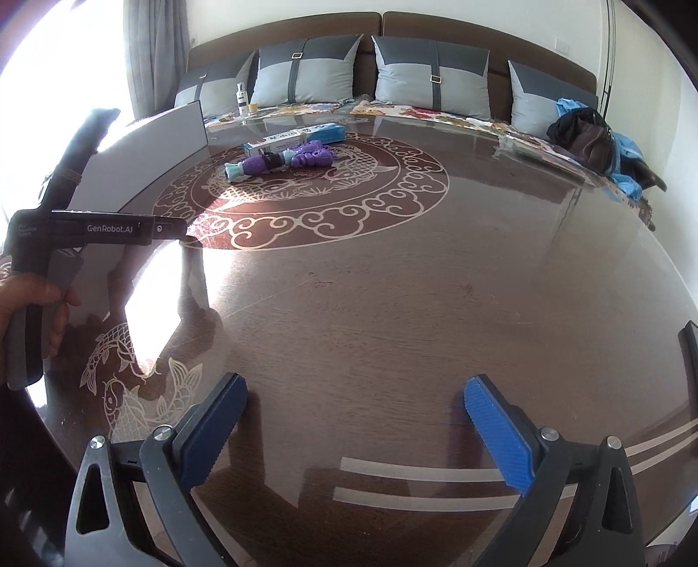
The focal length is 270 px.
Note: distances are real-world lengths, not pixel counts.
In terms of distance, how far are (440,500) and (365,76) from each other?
1.521m

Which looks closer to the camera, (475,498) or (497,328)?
(475,498)

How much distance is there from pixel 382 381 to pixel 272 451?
0.193 ft

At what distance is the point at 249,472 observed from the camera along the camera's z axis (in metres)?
0.089

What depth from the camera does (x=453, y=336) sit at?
0.134 meters

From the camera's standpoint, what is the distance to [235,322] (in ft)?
0.458

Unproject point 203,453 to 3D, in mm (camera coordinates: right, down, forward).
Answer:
(-48, 50, 67)

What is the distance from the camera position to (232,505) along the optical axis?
0.078m

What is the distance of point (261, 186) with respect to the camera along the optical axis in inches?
9.91

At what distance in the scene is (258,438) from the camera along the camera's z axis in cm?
10.0

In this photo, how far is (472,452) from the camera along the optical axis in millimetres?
94

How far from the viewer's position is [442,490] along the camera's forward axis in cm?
8.5

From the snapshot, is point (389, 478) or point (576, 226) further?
point (576, 226)

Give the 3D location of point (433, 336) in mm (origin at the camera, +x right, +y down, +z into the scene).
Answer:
(41, 19, 134)

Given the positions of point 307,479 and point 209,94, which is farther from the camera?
point 209,94

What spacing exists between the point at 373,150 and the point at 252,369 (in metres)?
0.313

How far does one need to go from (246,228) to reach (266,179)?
0.316 ft
